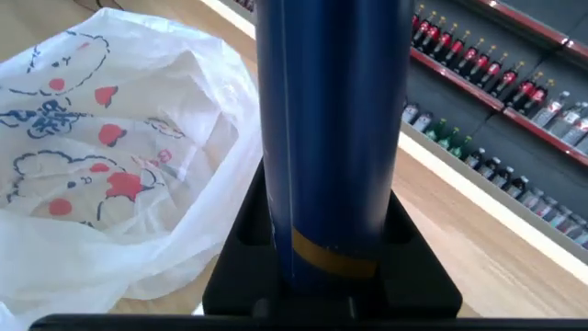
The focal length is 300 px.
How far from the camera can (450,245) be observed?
1.524 feet

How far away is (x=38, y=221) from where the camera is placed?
190 mm

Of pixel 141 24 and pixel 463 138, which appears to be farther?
pixel 463 138

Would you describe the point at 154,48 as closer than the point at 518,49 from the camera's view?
Yes

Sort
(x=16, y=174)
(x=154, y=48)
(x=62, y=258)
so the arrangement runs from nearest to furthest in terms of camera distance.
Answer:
1. (x=62, y=258)
2. (x=16, y=174)
3. (x=154, y=48)

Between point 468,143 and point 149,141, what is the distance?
2.01 meters

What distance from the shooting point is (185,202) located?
297mm

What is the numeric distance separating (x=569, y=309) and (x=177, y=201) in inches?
20.32

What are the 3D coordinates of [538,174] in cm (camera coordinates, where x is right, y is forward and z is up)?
(147.2, 178.3, -5.0)

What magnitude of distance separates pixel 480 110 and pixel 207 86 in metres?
2.02

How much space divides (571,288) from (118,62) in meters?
0.60

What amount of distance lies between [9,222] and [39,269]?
0.04 metres

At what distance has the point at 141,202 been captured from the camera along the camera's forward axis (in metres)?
0.28

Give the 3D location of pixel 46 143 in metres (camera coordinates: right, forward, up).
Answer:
(-0.220, 0.264, 0.020)

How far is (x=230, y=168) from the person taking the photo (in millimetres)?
241

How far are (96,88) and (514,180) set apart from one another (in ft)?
6.79

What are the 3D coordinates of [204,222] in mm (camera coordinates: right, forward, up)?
(-69, 230, -44)

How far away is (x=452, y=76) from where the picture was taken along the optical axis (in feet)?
5.75

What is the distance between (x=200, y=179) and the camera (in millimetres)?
331

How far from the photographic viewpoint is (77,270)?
0.17 metres

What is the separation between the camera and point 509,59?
5.695 ft

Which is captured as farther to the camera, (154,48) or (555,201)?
(555,201)

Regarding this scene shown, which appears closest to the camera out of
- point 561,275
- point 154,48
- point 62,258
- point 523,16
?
point 62,258
